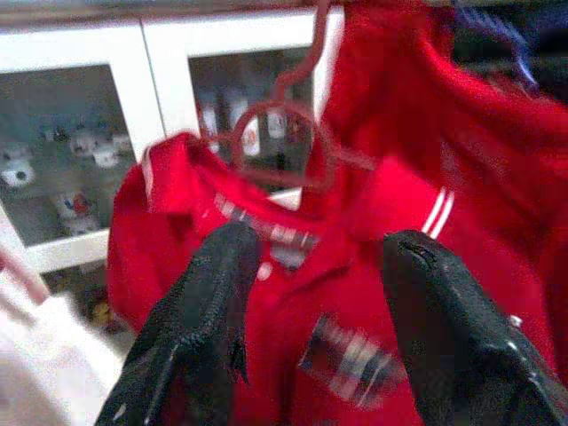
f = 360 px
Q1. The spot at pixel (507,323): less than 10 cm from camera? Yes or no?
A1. Yes

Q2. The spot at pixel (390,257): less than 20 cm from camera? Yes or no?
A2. Yes

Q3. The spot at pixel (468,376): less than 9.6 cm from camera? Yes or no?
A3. Yes

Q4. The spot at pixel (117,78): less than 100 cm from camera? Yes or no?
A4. Yes

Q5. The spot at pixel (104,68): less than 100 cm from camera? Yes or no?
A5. Yes

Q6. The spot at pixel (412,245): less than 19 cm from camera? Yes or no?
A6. Yes

